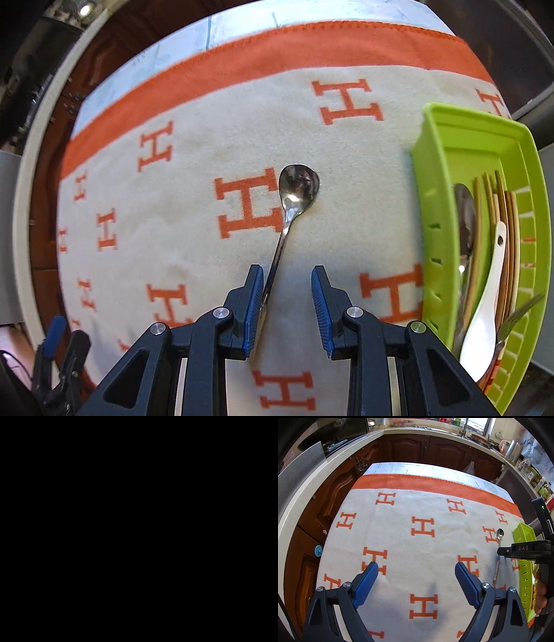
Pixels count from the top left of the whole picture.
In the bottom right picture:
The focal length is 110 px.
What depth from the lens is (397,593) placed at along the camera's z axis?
0.15 metres

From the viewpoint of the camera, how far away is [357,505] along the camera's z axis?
0.22 m

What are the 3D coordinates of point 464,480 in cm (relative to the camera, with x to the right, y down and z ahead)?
(17.9, -19.7, 32.2)

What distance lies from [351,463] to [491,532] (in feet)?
1.85

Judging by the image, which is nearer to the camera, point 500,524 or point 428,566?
point 428,566

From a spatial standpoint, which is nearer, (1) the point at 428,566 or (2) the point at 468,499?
(1) the point at 428,566

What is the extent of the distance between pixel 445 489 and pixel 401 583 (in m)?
0.26

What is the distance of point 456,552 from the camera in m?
0.19

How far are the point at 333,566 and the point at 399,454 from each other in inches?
34.73

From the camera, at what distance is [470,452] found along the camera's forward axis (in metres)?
0.58

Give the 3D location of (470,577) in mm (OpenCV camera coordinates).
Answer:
(51, 40, 83)

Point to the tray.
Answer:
(523, 573)

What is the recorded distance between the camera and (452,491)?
0.897 feet

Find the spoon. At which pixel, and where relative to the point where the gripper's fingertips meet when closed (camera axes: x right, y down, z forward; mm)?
(499,538), offset (221, -24, 83)

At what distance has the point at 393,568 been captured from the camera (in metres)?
0.17

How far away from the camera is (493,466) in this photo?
627 millimetres

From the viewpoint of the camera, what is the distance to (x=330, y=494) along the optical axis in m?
0.25

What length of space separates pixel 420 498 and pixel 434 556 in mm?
142

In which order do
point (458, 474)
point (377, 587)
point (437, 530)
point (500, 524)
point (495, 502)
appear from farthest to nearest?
1. point (458, 474)
2. point (495, 502)
3. point (500, 524)
4. point (437, 530)
5. point (377, 587)
